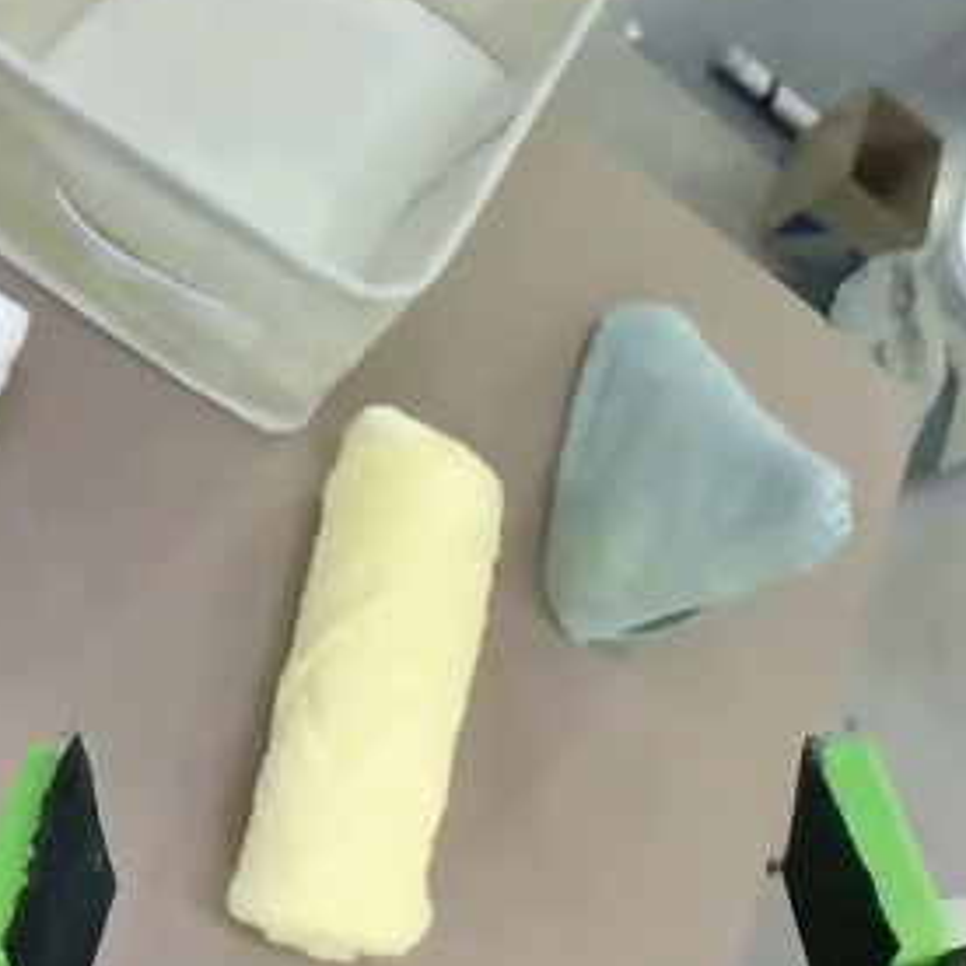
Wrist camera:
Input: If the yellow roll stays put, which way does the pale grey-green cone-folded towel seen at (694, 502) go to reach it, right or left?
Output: Left
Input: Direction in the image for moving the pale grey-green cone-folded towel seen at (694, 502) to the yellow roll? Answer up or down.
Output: Down
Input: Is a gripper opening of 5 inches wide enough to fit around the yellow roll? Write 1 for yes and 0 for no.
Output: 1
